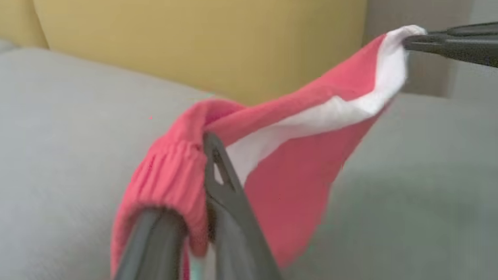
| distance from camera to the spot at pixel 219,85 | 705 mm |
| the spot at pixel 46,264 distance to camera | 348 mm |
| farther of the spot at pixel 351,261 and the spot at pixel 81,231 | the spot at pixel 81,231 |
